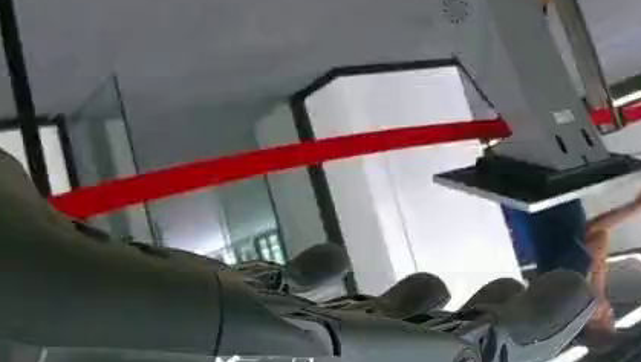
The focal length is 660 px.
**Question:** Give me the depth of pixel (x=539, y=144).
**Answer:** 147 cm

**Question:** How far is pixel (x=514, y=5) from me, looking through this camera?
**Answer:** 153 cm

**Question:** How distant is pixel (x=595, y=177) from pixel (x=548, y=127)?
**Answer:** 16 cm

**Question:** Estimate the real-world distance between pixel (x=539, y=144) and pixel (x=511, y=89).
**Answer:** 16 cm

**Question:** Tell me the distance from the camera to pixel (x=548, y=127).
**Answer:** 147 cm

**Question:** How far into the scene is pixel (x=528, y=81), counting from the camera?
**Answer:** 151 cm

